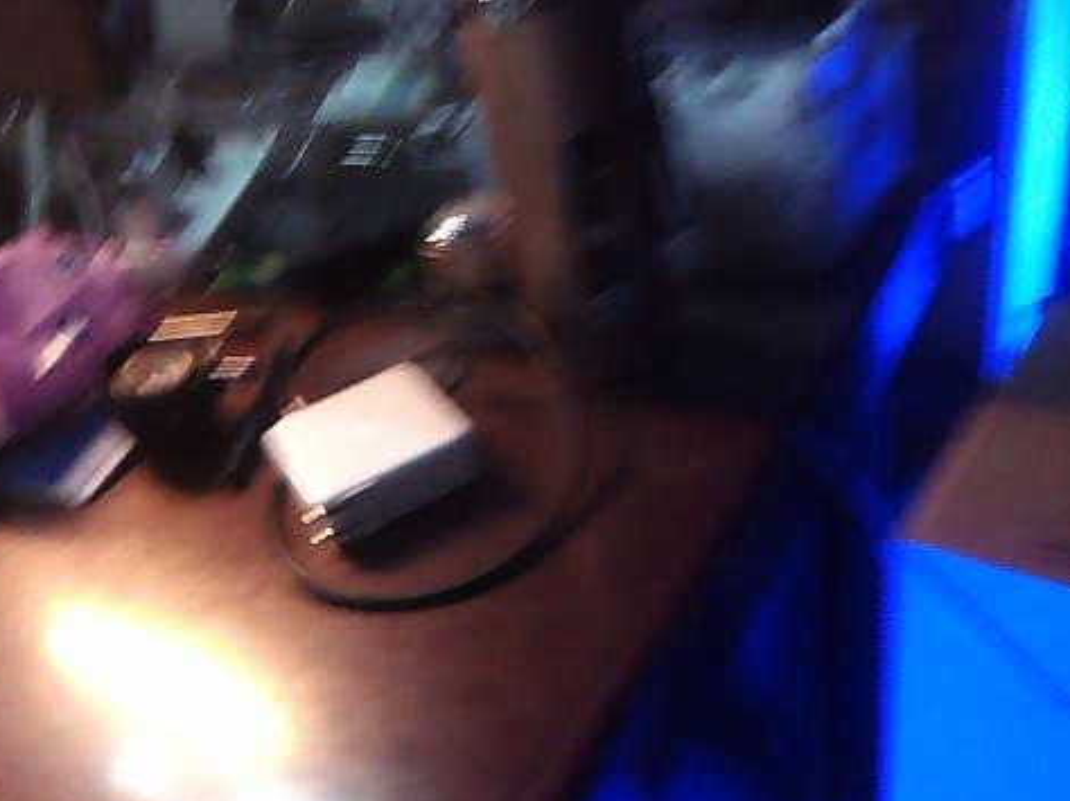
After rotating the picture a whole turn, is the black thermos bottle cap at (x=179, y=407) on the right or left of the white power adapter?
Left.
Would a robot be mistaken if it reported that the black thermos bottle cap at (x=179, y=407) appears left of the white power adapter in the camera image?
No.
